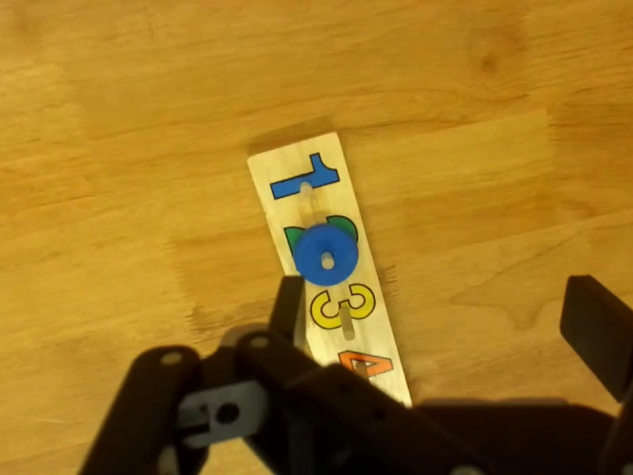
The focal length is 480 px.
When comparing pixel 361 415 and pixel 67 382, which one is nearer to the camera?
pixel 361 415

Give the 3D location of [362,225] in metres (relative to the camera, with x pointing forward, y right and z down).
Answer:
(0.293, 0.028, -0.007)

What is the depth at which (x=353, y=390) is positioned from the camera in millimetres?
89

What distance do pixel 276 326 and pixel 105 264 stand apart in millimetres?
207

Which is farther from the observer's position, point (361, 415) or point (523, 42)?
point (523, 42)

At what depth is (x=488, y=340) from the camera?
32.3cm

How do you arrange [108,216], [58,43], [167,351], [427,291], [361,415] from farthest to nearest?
[427,291], [108,216], [58,43], [167,351], [361,415]

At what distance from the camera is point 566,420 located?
88mm

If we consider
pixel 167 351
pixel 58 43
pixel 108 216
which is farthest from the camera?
pixel 108 216

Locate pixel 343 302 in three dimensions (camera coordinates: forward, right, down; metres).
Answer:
(0.303, 0.017, 0.041)

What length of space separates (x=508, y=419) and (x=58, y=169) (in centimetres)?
27.3

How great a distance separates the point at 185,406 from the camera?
9.9 centimetres

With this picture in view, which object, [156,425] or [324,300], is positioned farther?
[324,300]

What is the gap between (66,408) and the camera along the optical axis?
1.056ft

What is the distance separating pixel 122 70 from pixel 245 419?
0.726ft

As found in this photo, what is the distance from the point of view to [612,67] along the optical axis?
0.913ft

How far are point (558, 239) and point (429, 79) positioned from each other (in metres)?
0.135

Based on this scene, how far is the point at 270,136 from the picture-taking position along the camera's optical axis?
0.281 metres

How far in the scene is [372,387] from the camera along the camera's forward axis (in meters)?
0.091

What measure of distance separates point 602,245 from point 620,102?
92 millimetres

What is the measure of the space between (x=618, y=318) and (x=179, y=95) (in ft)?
0.780

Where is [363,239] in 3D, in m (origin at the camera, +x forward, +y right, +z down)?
(0.296, 0.029, 0.001)

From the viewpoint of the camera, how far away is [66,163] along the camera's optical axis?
0.921 ft
